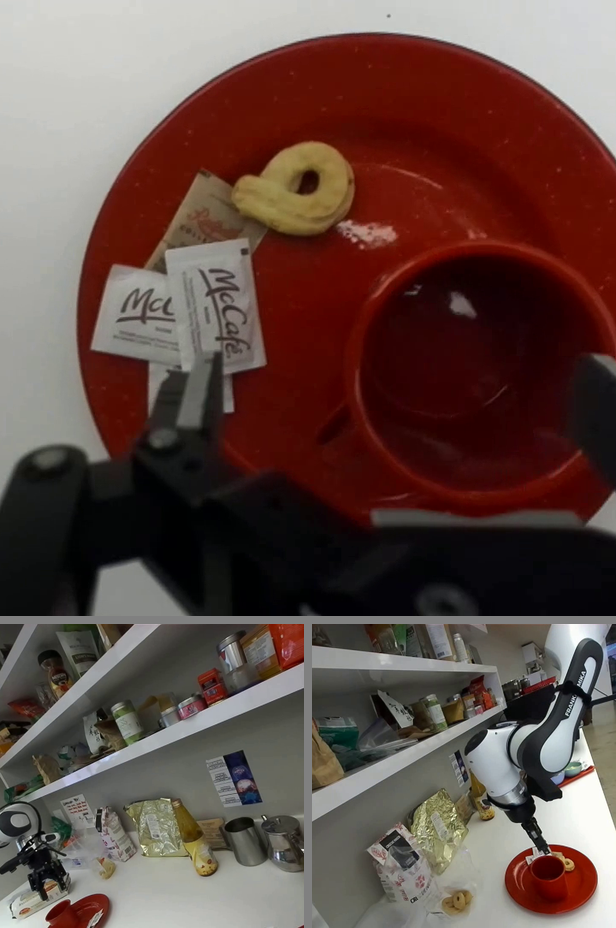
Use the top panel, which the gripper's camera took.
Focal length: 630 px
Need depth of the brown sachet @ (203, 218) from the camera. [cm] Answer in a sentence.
It's roughly 29.3 cm from the lens.
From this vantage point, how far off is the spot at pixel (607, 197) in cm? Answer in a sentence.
I'd say 27.2 cm.
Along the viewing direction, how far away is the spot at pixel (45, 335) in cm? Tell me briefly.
31.9 cm from the camera.
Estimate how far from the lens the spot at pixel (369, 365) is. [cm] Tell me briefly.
About 30.4 cm from the camera.
